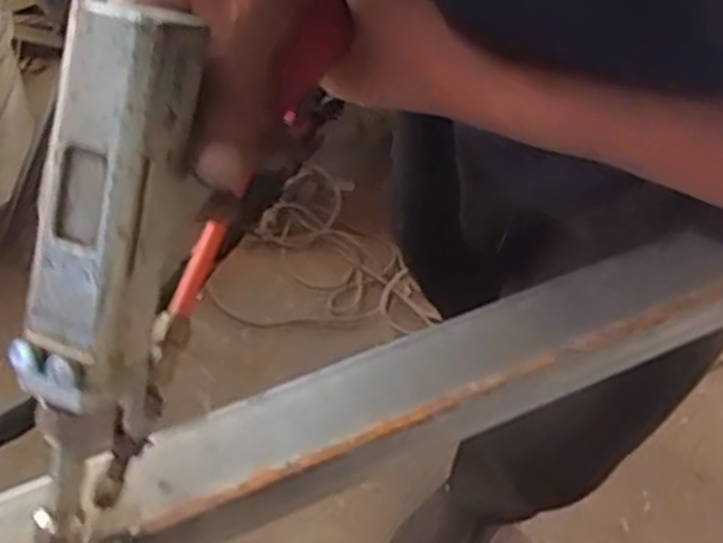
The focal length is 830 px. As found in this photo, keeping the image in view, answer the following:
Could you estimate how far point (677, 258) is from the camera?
452 millimetres

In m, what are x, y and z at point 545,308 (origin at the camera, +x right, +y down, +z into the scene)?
(0.096, 0.017, 0.439)

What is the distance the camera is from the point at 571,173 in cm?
51.7

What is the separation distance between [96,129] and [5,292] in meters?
1.307

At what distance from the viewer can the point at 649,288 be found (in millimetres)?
444

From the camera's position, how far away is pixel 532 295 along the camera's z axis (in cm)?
44.4

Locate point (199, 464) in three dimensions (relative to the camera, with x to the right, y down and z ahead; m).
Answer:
(-0.075, 0.086, 0.392)

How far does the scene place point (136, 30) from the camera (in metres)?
0.238

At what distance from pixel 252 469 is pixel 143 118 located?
19.6 cm

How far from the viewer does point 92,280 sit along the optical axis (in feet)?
0.866

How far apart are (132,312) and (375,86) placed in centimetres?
15.9

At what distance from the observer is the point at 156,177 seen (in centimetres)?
26.6

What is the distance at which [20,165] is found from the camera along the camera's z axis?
1540 mm

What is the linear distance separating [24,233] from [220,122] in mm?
1343

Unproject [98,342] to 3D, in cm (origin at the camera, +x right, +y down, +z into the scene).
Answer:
(-8.6, 2.1, 27.2)

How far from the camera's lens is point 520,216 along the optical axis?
57.4 cm
